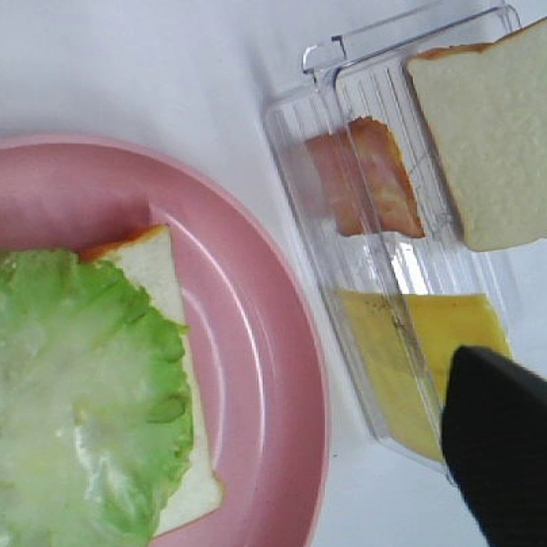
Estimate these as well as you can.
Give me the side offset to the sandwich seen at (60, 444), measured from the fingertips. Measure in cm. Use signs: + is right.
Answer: -4
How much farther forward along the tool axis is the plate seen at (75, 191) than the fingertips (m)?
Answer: 0.13
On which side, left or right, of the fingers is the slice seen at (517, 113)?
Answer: right
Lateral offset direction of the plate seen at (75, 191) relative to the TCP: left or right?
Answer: left
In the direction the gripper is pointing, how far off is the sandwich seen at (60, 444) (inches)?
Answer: 3
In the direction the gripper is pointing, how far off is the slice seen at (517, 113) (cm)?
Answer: 21
